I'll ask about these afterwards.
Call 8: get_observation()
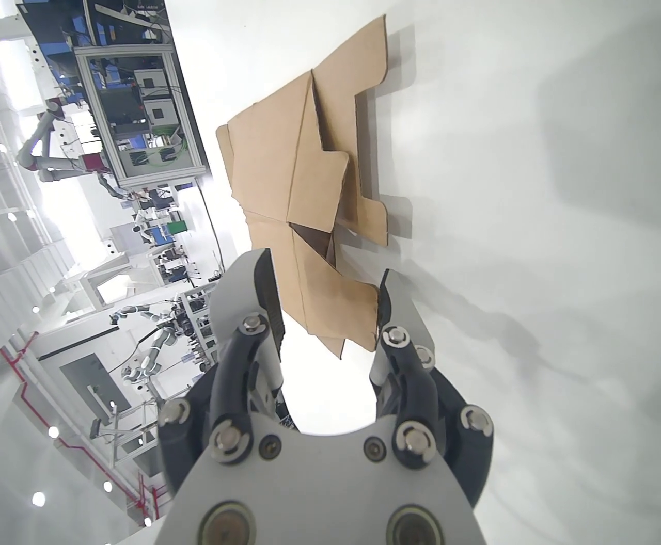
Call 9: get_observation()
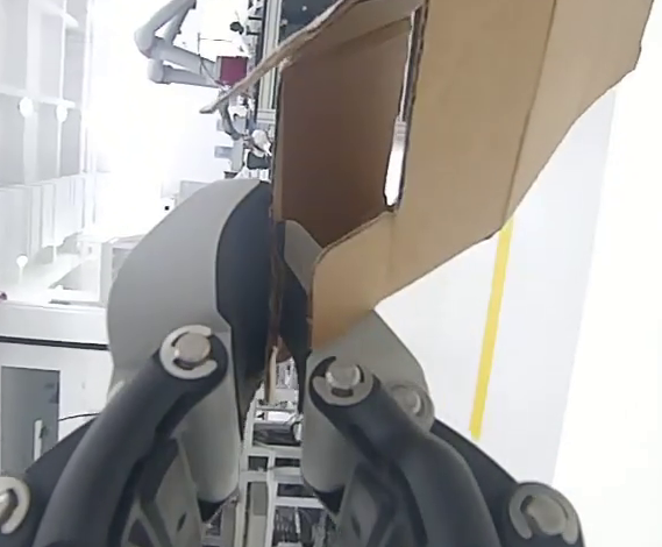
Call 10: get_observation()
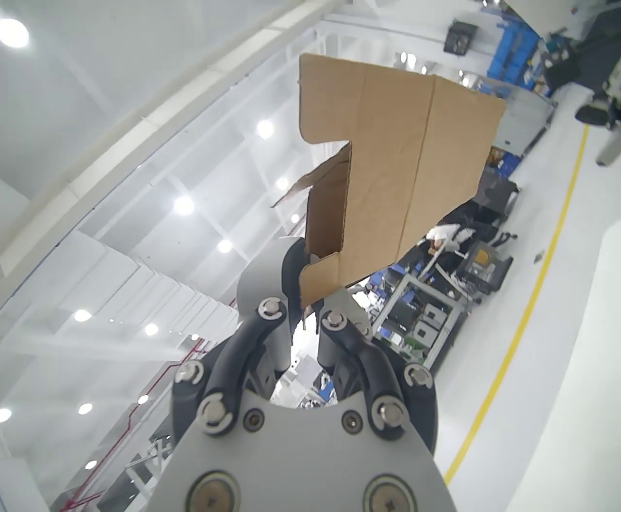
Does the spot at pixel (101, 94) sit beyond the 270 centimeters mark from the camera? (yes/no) Yes.
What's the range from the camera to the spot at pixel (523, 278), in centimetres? Its depth is about 210.6 centimeters.
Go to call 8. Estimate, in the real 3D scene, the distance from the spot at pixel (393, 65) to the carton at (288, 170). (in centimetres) Estimated: 7.2 centimeters.
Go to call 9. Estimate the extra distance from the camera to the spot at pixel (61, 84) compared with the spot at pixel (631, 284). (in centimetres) 1159.8 centimeters farther.
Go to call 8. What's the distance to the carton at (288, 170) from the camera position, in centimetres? The camera is 14.3 centimeters from the carton at (288, 170).
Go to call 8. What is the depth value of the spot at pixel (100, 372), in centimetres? Approximately 904.2 centimeters.
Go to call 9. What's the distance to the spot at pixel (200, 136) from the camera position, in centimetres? 1119.0 centimeters.
